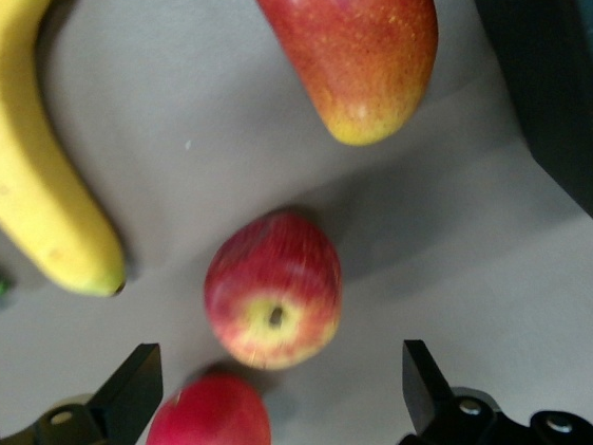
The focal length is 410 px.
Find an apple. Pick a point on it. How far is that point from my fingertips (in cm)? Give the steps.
Where the fingertips would meet: at (284, 350), depth ≈ 16.4 cm
Apple: at (273, 290), depth ≈ 18.2 cm
Ahead = object depth − fingertip depth = 18.2 − 16.4 = 1.8 cm
Right of the fingertips ≈ -0.6 cm
Down from the fingertips ≈ -2.0 cm
Straight-line distance = √(ahead² + right² + down²) = √(1.8² + (-0.6)² + (-2.0)²) = 2.8 cm
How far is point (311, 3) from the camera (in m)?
0.141
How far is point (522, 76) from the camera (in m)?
0.172
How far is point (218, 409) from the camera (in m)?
0.245
